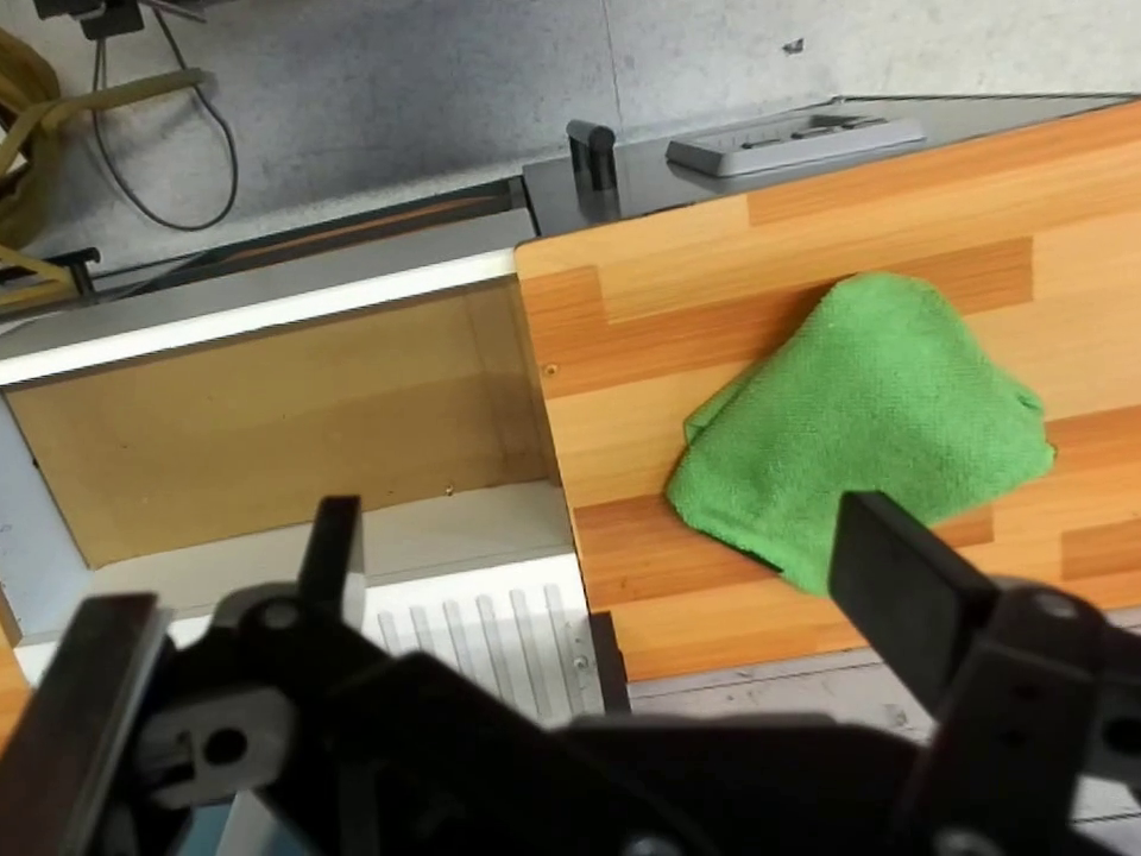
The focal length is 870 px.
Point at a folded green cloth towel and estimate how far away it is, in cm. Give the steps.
Location: (867, 417)
Opposite edges: (745, 552), (977, 346)
Size in the image = sqrt((977 - 745)**2 + (552 - 346)**2) = 310 px
Real size ~ 13.6 cm
Depth = focal length * real size / size in the image = 870 * 13.6 / 310 = 38.2 cm
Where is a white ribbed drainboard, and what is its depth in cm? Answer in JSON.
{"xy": [516, 643], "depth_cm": 47.5}
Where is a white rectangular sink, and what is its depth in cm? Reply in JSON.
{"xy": [290, 417], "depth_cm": 53.7}
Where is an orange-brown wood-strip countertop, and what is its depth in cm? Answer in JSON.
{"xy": [1122, 310], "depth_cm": 38.9}
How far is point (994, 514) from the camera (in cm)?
42.4
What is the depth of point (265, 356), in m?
0.520
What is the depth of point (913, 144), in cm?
38.8
